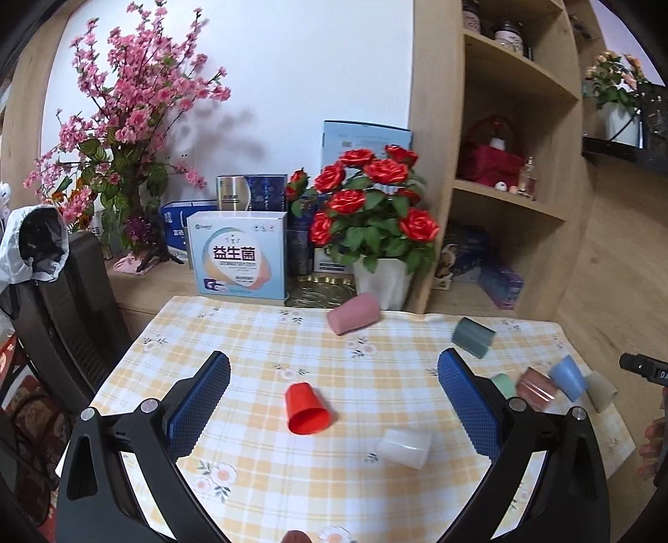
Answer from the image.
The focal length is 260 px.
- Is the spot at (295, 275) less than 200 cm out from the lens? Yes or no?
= Yes
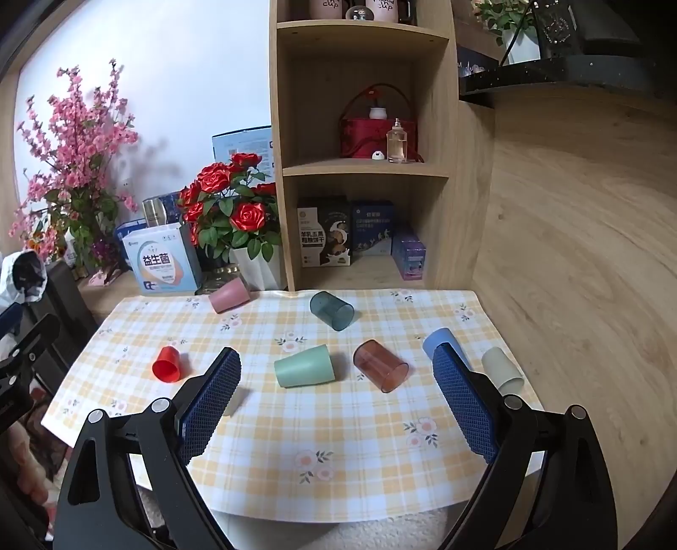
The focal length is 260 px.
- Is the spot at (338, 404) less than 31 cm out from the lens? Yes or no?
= No
